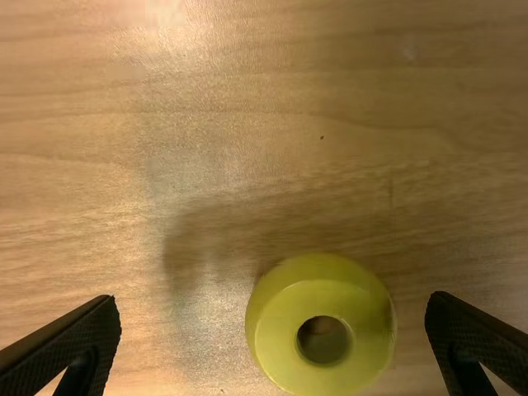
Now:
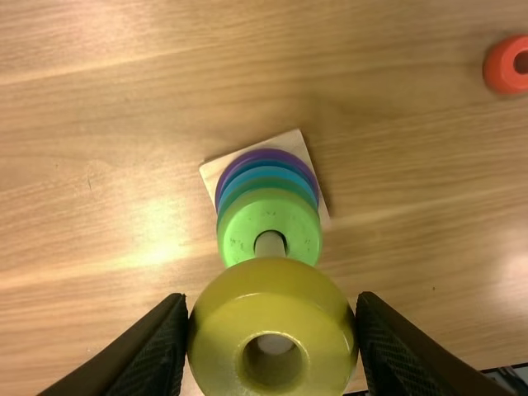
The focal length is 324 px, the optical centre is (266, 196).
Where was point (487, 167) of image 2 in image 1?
out of view
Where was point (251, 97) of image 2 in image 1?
out of view
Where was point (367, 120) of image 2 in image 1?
out of view
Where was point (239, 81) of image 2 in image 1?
out of view
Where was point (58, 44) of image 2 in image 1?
out of view
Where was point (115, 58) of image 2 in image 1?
out of view
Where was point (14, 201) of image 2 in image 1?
[201, 219]
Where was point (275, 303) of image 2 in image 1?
moved
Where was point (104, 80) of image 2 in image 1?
out of view
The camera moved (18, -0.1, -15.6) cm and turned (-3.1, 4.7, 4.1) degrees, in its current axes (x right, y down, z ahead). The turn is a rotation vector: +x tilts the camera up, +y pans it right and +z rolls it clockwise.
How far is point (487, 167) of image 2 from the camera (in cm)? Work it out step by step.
Match in image 1: out of view, so can't triangulate
Depth by eye ≈ 28.0 cm
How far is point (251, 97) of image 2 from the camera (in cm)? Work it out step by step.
Match in image 1: out of view, so can't triangulate
Depth by eye ≈ 25.7 cm
